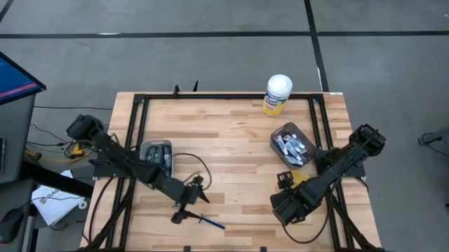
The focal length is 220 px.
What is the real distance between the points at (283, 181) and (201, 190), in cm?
29.8
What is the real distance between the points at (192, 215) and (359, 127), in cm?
61.0
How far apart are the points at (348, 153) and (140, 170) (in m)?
0.624
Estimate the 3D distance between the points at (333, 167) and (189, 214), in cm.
48.5
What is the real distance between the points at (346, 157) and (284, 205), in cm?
23.2
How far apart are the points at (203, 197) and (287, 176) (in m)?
0.318
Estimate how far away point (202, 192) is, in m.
0.823
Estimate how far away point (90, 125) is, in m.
0.696
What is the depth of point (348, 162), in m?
0.617
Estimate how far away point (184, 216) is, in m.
0.746
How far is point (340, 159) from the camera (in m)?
0.625
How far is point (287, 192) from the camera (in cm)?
76.3
